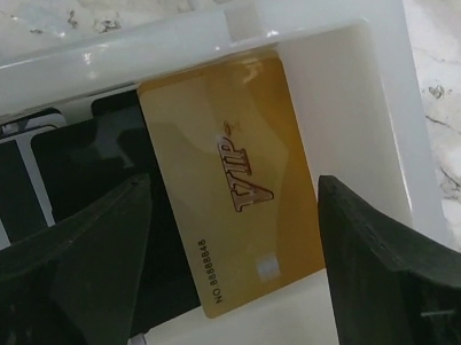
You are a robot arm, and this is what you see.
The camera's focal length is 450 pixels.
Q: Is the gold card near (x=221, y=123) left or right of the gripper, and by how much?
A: left by 5 mm
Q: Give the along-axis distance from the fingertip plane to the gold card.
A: 33 mm
